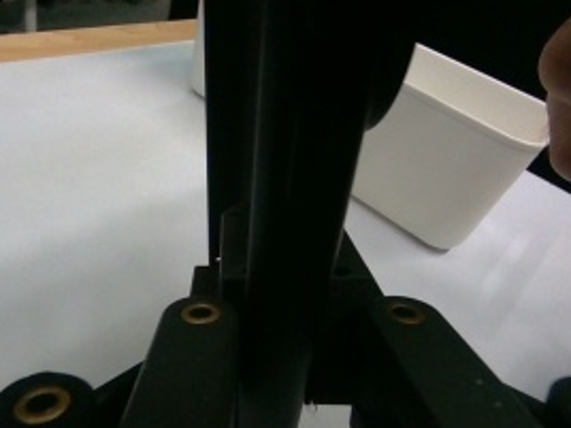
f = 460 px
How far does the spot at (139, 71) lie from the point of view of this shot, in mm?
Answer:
approximately 416 millimetres
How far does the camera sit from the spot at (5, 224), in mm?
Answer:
approximately 233 millimetres
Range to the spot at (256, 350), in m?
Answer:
approximately 0.076 metres
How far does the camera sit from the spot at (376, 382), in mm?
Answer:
approximately 74 millimetres
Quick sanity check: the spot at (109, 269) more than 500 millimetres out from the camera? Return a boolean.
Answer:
false
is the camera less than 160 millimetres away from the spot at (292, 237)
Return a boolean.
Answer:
true
